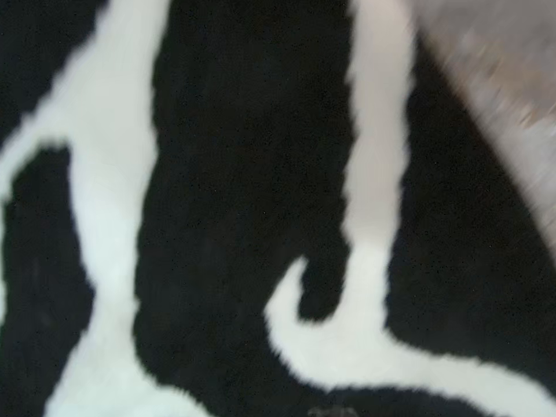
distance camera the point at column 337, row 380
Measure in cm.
About 15.7 centimetres
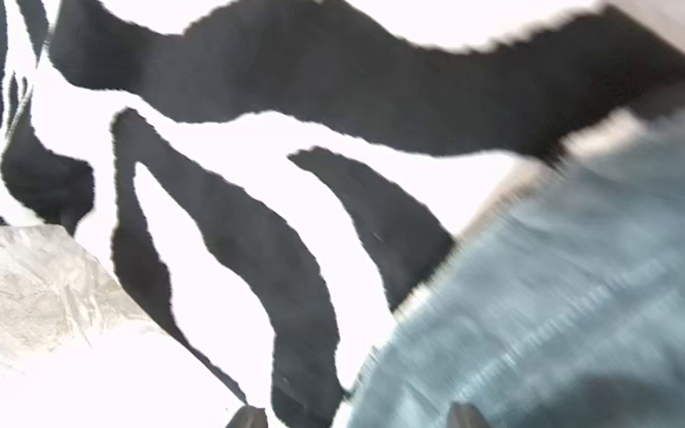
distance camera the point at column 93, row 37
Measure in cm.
About 22.3 centimetres
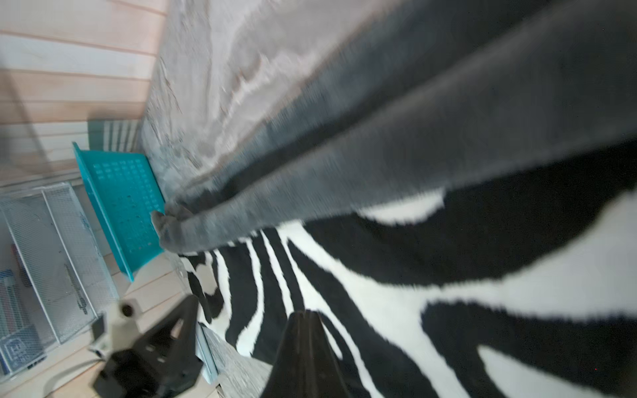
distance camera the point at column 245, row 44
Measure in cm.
About 18.3 centimetres
